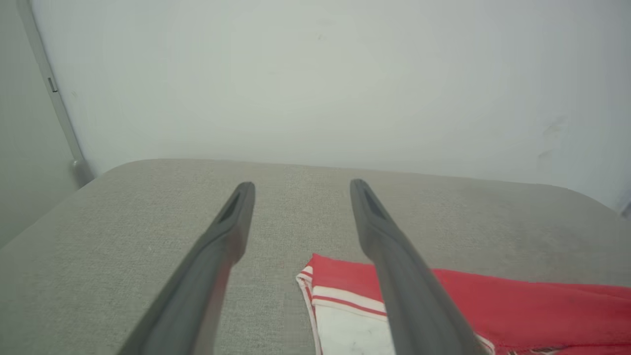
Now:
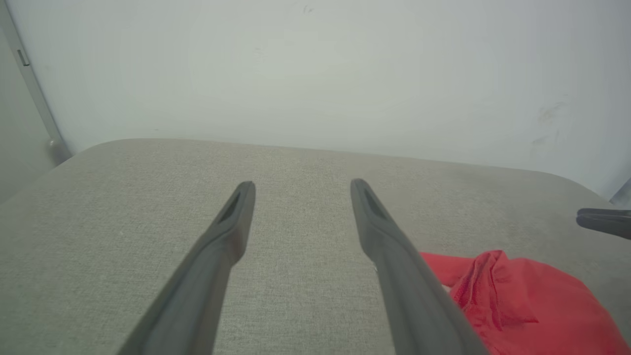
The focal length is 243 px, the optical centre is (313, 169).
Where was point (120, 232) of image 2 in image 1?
[149, 248]
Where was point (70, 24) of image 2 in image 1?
[97, 55]
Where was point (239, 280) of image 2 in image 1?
[260, 291]
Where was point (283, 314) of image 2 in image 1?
[301, 323]
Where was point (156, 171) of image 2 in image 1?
[178, 190]
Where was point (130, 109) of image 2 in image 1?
[150, 131]
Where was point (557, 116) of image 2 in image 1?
[562, 130]
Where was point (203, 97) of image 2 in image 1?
[218, 119]
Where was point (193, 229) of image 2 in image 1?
hidden
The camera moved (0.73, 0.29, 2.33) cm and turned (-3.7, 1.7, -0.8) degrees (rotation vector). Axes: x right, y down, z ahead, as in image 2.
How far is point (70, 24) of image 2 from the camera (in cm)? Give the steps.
Same point in image 1: (97, 55)
Lens distortion: too large to triangulate
Depth by eye ≈ 52.6 cm
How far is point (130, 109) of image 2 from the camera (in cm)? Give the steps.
Same point in image 1: (150, 131)
Lens distortion: small
Corrected for the turn = (150, 131) rotated by (3.7, -1.7, 0.8) degrees = (138, 111)
Parallax in x = 138 - 130 = 8 px, too small to triangulate
Depth by eye ≈ 63.7 cm
